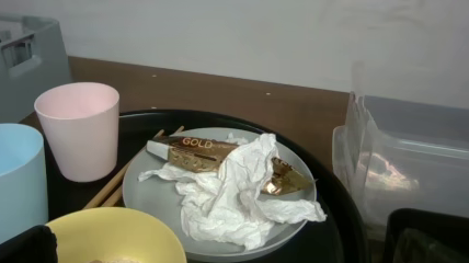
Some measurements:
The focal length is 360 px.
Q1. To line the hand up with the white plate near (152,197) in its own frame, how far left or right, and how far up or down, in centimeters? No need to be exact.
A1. 7 cm left; 15 cm down.

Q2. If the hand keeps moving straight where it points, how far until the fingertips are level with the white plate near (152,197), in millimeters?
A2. Around 211 mm.

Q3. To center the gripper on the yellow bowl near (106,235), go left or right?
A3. Left.

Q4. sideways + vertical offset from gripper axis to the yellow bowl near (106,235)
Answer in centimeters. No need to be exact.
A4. 9 cm left; 12 cm down.

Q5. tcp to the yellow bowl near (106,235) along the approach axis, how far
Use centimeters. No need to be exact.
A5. Around 13 cm.

